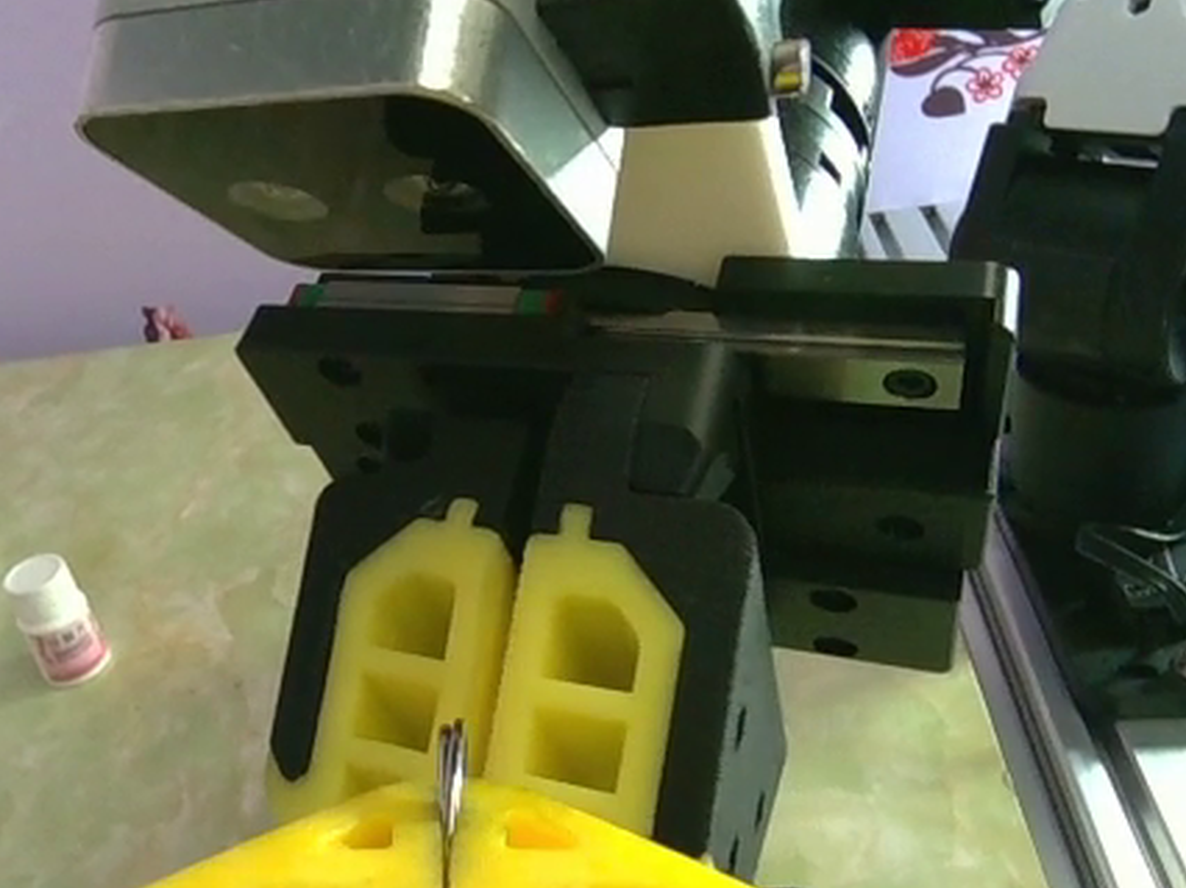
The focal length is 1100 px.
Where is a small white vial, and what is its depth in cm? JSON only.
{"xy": [54, 616], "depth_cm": 44.0}
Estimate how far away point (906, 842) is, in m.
0.315
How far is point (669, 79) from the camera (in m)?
0.099
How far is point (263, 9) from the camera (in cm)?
9.0
